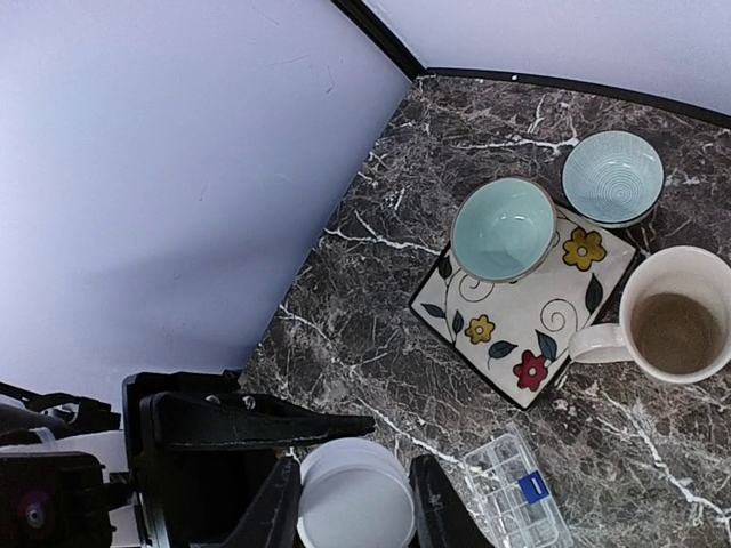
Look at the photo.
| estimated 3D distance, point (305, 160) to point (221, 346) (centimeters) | 39.0 |
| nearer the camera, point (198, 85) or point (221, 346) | point (198, 85) |
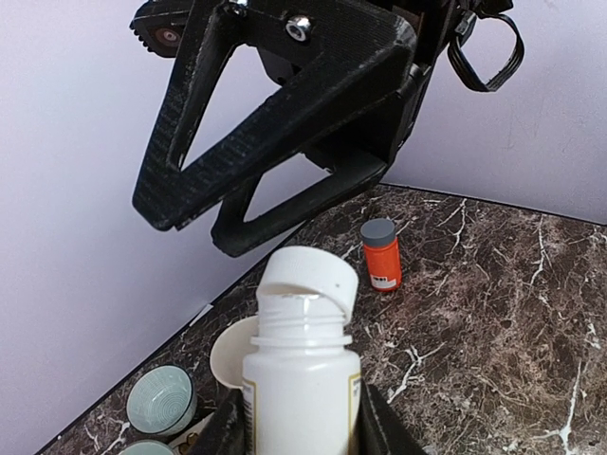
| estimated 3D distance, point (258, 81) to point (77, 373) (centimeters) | 65.2 |
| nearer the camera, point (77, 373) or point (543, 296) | point (543, 296) |
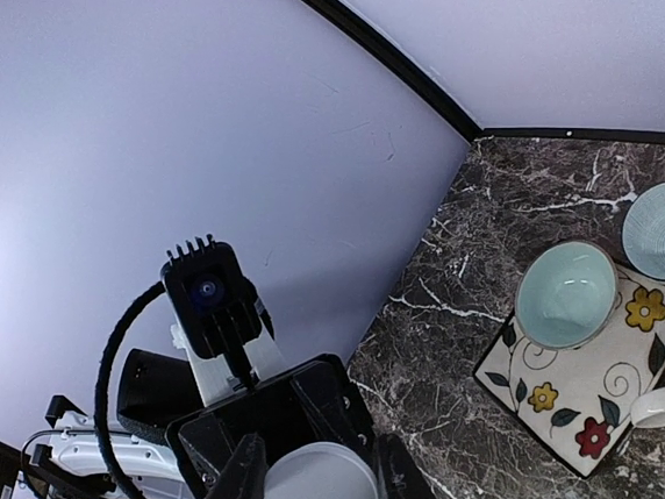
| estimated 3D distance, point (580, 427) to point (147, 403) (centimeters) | 39.5 |
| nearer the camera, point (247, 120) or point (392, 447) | point (392, 447) |
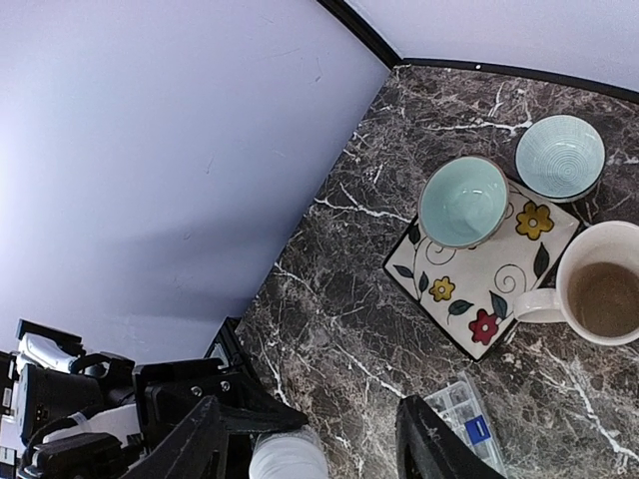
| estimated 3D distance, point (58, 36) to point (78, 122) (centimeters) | 16.2 |
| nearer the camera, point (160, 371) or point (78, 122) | point (160, 371) |
